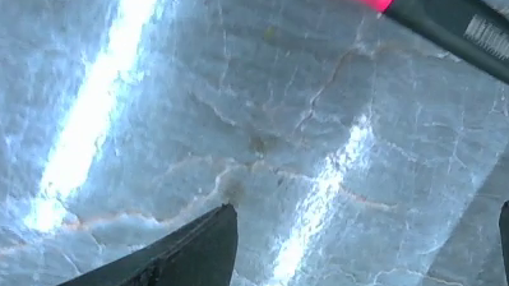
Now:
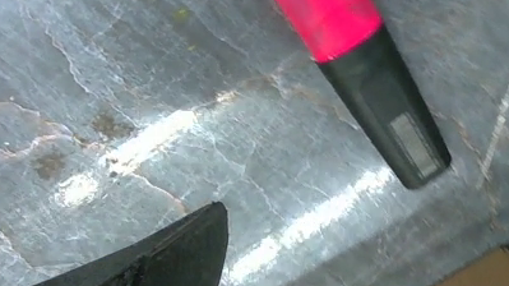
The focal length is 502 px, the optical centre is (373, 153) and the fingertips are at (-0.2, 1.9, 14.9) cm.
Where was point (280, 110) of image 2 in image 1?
[375, 70]
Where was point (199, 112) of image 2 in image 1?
[317, 102]
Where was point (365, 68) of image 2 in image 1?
out of view
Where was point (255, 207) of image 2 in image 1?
[396, 162]
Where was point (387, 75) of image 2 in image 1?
out of view
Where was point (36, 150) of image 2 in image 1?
[220, 186]
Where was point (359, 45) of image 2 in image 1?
out of view
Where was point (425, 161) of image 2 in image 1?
out of view
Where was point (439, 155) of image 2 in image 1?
out of view
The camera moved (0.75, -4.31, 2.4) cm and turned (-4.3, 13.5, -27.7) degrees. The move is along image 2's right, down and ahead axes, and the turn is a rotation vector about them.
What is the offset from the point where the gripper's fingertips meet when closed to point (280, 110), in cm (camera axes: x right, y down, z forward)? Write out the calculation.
Same point in image 1: (375, 70)
Lens distortion: small
With the camera's turn undone = (375, 70) rotated by (4.3, -13.5, 27.7) degrees = (308, 12)
Disparity in y = 12 - 110 = -98 px
Pixels from centre = 12 - 153 = -141 px
Depth = (focal length * move down - pixels from centre * move ahead) / disparity = (502 * (-4.31) - (-141) * 2.4) / (-98) = (-2163.62 - (-338.4)) / (-98) = -1825.22 / (-98) = 18.6 cm
Right of the camera = (x - centre x) * depth / focal length = (280 - 373) * 18.6 / 502 = -3.4 cm
Down from the camera = (y - centre y) * depth / focal length = (110 - 153) * 18.6 / 502 = -1.6 cm
Offset = (right, down, depth) - fingertips = (-3.4, -1.6, 18.6) - (-0.2, 1.9, 14.9) = (-3.2, -3.5, 3.7) cm
Would closing now pinch that exact spot? no
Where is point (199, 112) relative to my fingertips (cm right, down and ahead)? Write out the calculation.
Same point in image 1: (317, 102)
Lens distortion: small
With the camera's turn undone = (317, 102) rotated by (4.3, -13.5, 27.7) degrees = (237, 11)
Disparity in y = 11 - 112 = -101 px
Pixels from centre = 11 - 153 = -142 px
Depth = (focal length * move down - pixels from centre * move ahead) / disparity = (502 * (-4.31) - (-142) * 2.4) / (-101) = (-2163.62 - (-340.8)) / (-101) = -1822.82 / (-101) = 18.0 cm
Right of the camera = (x - centre x) * depth / focal length = (199 - 373) * 18.0 / 502 = -6.2 cm
Down from the camera = (y - centre y) * depth / focal length = (112 - 153) * 18.0 / 502 = -1.5 cm
Offset = (right, down, depth) - fingertips = (-6.2, -1.5, 18.0) - (-0.2, 1.9, 14.9) = (-6.0, -3.4, 3.1) cm
Would closing now pinch that exact spot? no
